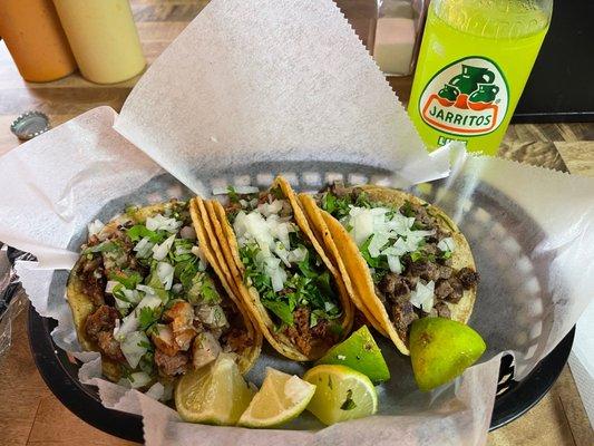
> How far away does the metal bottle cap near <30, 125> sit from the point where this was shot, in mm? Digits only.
625
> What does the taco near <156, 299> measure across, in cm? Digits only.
9.1
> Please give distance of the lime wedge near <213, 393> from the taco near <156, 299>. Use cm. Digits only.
7.3
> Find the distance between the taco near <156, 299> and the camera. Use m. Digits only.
0.449
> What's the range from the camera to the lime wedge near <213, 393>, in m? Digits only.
0.407
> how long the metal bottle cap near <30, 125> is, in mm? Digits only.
32
